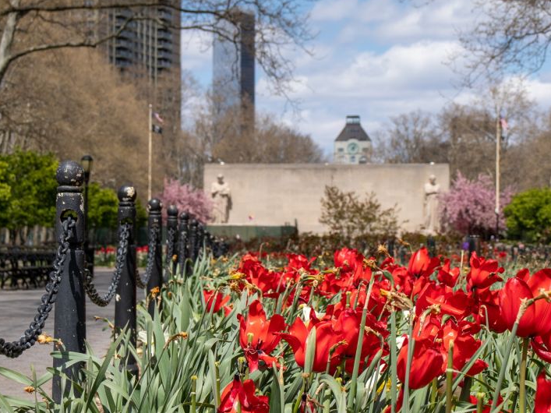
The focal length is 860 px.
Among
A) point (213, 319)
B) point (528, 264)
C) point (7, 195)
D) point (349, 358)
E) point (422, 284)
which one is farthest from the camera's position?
point (7, 195)

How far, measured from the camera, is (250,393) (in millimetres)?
2250

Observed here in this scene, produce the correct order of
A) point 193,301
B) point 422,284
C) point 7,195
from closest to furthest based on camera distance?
point 422,284 < point 193,301 < point 7,195

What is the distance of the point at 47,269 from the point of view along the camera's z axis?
724 inches

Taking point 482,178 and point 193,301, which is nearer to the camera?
point 193,301

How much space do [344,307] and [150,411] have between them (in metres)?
0.77

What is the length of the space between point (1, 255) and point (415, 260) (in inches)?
648

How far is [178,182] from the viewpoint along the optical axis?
59.0 metres

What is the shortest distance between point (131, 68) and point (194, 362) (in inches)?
2921

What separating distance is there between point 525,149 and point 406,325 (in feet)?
241

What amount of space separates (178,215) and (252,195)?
108 ft

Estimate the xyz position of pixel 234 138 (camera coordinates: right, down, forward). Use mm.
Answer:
(-3388, -5700, 71648)

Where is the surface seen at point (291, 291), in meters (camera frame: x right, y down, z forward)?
(0.09, 0.46, 4.61)

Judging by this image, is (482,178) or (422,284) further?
(482,178)

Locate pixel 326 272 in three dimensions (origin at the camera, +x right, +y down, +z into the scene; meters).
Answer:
(0.24, 0.31, 4.09)

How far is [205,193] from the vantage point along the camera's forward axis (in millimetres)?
44755

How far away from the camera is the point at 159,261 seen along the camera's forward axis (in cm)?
730

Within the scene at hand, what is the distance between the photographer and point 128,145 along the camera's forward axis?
59.1 m

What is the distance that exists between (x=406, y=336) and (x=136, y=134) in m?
57.6

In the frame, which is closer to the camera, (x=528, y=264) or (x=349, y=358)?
(x=349, y=358)

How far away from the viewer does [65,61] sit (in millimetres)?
42639

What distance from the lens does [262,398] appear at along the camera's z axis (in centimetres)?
230

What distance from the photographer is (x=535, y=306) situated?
220cm
